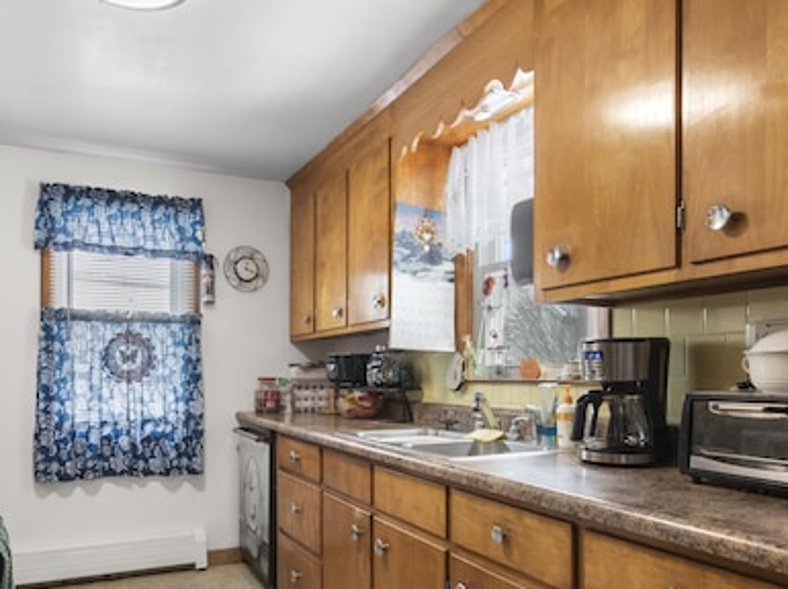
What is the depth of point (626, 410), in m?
1.472
